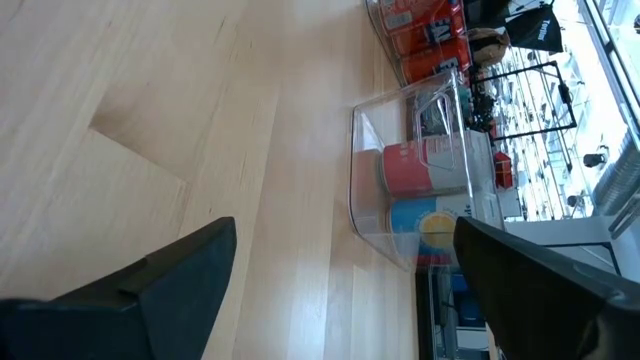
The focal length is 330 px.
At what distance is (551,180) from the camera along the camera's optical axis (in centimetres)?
343.3

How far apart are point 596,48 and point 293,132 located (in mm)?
4421

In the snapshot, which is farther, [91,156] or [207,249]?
[91,156]

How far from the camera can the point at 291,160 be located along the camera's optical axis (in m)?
0.23

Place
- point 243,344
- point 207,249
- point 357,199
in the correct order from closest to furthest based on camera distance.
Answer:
1. point 207,249
2. point 243,344
3. point 357,199

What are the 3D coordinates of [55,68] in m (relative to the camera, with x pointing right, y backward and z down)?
(-0.085, -0.104, -0.037)

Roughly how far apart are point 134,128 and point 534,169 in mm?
4159

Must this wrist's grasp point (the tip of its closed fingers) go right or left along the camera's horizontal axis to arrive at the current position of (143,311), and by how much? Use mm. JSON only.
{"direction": "left", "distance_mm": 41}

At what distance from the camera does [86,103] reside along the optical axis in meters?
0.11

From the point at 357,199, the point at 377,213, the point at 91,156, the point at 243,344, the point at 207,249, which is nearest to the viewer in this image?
the point at 207,249

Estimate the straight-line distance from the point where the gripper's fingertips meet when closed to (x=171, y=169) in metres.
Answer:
0.08

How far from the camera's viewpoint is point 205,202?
5.93 inches

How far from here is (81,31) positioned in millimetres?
113

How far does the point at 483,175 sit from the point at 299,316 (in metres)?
0.26

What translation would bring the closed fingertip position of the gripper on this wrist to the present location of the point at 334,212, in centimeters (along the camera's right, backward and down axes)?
(0.4, -16.4, 0.7)

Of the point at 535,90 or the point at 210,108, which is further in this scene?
the point at 535,90

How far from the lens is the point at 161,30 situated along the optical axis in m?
0.14

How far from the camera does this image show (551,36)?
2.40m

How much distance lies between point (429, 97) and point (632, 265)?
437.4 cm

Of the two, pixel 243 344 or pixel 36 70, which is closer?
pixel 36 70

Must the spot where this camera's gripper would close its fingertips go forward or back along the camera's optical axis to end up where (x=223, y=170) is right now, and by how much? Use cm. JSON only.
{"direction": "forward", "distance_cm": 5.6}

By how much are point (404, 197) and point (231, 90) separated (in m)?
0.27

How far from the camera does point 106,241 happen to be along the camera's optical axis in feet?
0.36

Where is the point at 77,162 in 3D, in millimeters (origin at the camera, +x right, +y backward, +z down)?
(-78, -105, -6)

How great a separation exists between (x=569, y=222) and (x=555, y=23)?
2.20 metres

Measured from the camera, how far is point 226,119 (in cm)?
17.2

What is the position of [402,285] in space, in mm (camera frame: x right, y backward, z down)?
(109, -413, 132)
